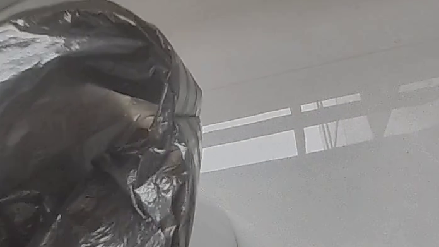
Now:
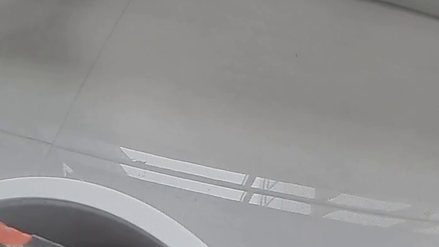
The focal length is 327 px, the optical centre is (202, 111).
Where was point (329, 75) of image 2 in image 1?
out of view
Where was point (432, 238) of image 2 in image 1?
[407, 61]
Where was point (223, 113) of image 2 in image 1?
[188, 41]
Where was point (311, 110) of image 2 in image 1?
[259, 8]
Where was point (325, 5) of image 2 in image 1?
out of view
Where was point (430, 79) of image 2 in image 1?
out of view
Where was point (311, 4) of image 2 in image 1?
out of view
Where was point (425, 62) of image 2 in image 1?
out of view
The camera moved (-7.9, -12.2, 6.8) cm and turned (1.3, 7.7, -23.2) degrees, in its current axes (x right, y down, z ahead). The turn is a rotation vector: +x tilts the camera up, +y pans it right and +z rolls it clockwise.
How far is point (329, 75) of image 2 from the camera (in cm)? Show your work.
Match in image 1: out of view, so can't triangulate
Depth ≈ 51.4 cm
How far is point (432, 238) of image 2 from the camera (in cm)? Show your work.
Match in image 1: (407, 61)
Lens distortion: too large to triangulate
Depth ≈ 36.3 cm
